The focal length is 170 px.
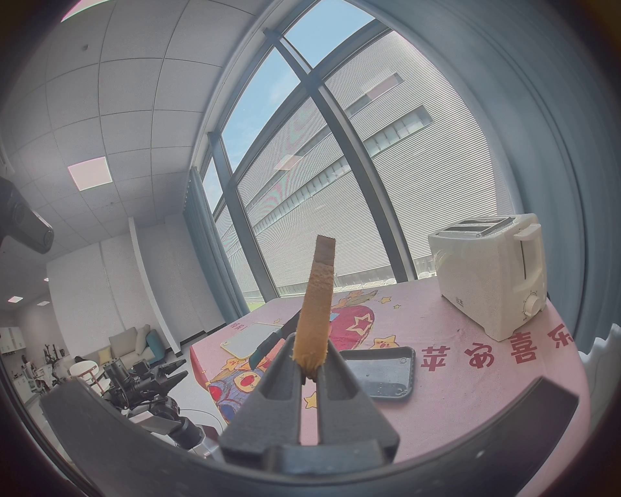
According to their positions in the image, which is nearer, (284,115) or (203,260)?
(284,115)

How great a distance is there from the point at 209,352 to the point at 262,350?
1.203 feet

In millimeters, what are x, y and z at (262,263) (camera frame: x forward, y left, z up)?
(1841, 536, -170)

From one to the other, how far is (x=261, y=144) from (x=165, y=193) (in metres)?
2.33

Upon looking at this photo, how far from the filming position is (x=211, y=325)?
9.981ft

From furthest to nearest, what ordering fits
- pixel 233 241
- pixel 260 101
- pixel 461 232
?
1. pixel 233 241
2. pixel 260 101
3. pixel 461 232

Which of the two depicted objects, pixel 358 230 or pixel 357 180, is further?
pixel 358 230

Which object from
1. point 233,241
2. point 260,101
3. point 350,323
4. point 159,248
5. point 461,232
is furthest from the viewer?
point 159,248

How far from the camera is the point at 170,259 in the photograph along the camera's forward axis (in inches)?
110.75

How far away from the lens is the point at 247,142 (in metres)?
1.44

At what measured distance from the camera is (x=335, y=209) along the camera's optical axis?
3.389 ft

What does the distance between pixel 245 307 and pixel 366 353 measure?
2.23 m

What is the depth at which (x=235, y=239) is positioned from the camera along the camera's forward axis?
2.10 meters

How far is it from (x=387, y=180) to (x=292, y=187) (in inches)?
27.64

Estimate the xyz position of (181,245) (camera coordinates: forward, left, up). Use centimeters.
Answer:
(302.0, 270.8, 5.6)

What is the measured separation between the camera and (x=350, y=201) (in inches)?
37.25

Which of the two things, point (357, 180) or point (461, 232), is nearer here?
point (461, 232)

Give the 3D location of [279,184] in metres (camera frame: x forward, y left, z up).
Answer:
(1.311, 0.253, 0.522)

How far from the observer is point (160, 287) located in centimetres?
255.7

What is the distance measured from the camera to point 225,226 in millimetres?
2232

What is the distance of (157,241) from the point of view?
2.71 meters

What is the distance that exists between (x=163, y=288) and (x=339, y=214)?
3580mm

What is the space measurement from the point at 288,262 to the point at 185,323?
2.94 meters
